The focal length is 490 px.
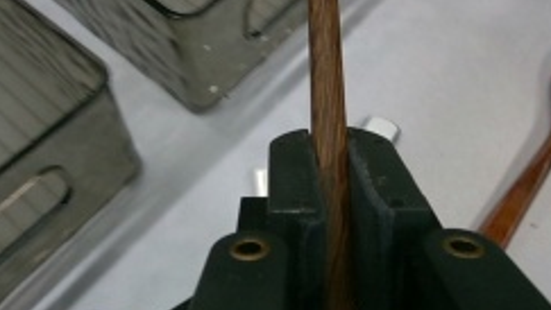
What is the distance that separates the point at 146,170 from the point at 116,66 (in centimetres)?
6.5

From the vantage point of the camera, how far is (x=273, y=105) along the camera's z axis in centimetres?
25.8

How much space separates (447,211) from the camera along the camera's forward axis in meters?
0.237

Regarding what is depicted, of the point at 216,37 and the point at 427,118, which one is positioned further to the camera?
the point at 427,118

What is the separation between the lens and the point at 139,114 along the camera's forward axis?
0.253 meters

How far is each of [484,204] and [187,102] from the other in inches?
6.10

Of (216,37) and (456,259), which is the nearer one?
(456,259)

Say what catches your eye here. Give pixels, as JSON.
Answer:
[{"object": "brown chopstick", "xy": [327, 35]}]

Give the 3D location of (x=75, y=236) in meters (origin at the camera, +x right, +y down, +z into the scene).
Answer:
(-0.090, 0.037, 0.224)

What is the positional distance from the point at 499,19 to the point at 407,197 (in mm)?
256

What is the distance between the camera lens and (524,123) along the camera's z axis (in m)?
0.260

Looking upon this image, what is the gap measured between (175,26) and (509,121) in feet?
0.595

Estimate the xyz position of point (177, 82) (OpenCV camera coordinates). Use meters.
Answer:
(-0.046, -0.035, 0.235)

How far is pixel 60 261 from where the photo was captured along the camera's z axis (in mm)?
220

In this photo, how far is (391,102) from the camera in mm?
262

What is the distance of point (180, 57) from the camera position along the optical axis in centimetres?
21.1

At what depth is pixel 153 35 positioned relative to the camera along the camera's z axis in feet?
0.691

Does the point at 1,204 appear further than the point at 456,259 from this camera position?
Yes
